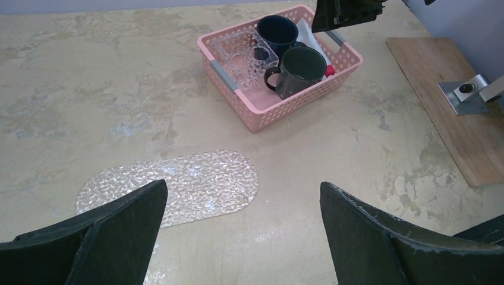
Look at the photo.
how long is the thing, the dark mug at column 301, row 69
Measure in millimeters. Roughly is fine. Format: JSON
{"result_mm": 126}

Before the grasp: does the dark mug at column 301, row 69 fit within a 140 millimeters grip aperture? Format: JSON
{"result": true}

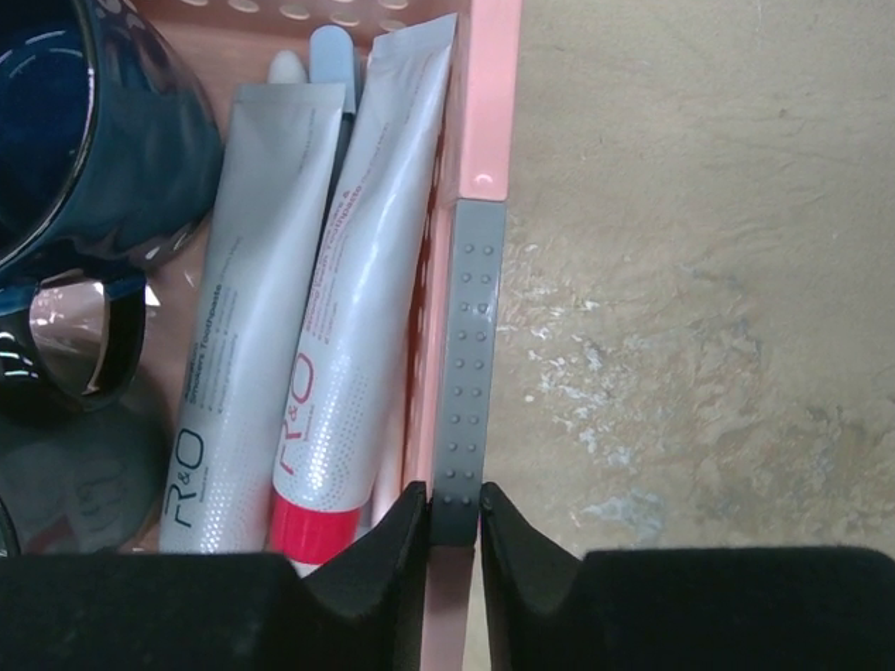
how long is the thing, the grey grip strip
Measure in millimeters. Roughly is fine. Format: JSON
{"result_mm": 76}

